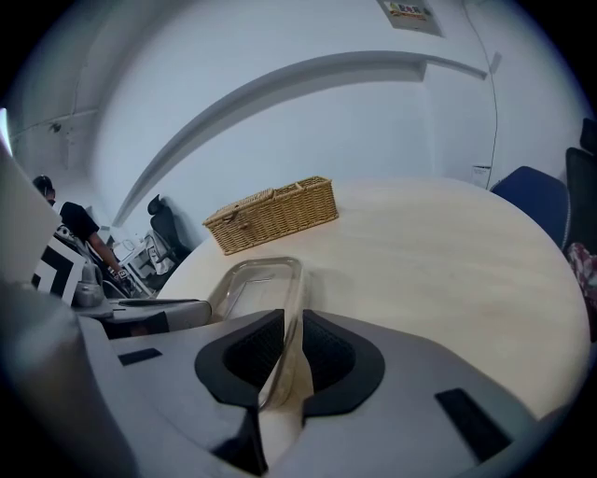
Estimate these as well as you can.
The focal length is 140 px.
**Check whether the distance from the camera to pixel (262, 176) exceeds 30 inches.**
Yes.

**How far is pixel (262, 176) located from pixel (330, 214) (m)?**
0.910

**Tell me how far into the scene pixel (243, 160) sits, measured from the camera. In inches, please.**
38.5

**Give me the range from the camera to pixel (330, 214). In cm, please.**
31.5

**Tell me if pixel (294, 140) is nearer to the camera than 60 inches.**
Yes.

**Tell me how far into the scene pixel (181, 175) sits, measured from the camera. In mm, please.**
1080

